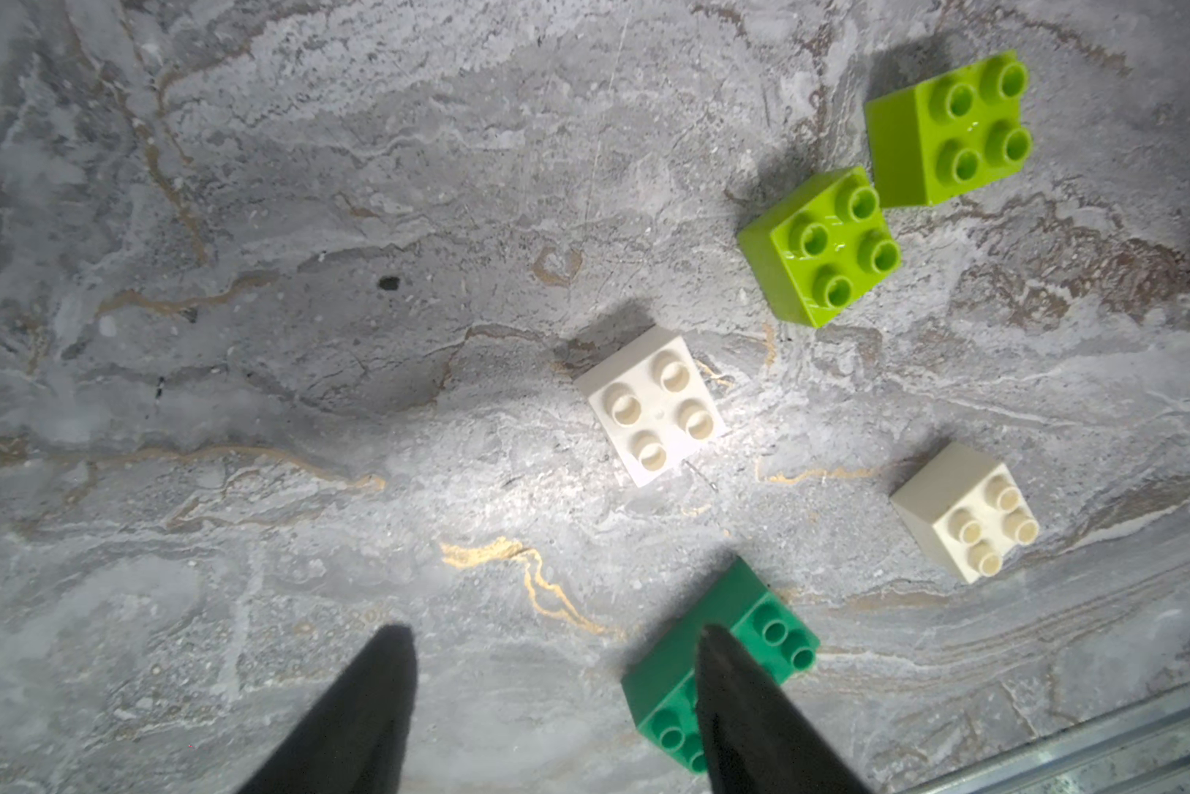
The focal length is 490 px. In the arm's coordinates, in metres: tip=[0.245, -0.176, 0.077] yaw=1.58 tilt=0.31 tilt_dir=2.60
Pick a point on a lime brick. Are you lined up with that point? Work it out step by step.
Lime brick: at (949, 139)
Spot straight below the gripper: (522, 499)
Offset right in the picture ~ 0.120 m
Offset up in the picture ~ 0.104 m
Picture right, in the arm's axes = (cos(yaw), sin(yaw)) = (cos(1.58), sin(1.58)) = (-0.009, 1.000)
Picture up, in the arm's axes = (-sin(yaw), cos(yaw)) = (-1.000, -0.009)
Move = offset right * picture right + offset up * picture up = 0.120 * (-0.009, 1.000) + 0.104 * (-1.000, -0.009) = (-0.105, 0.119) m
Target = tip + move = (0.245, -0.176) + (-0.105, 0.119) = (0.140, -0.057) m
Length of the move = sqrt((-0.105)**2 + 0.119**2) = 0.159 m
Lined up (within 0.02 m)? 0.159 >= 0.02, so no
